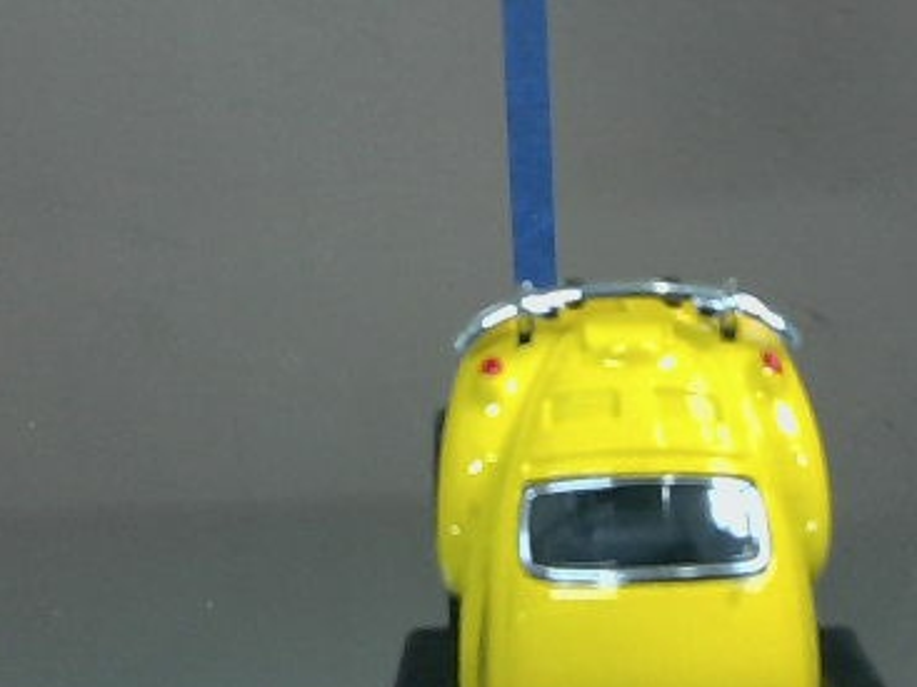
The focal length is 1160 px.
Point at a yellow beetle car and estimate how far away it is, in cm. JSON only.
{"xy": [633, 495], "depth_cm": 12.8}
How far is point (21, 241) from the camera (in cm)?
26.9
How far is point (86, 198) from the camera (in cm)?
26.7
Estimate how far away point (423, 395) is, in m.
0.275
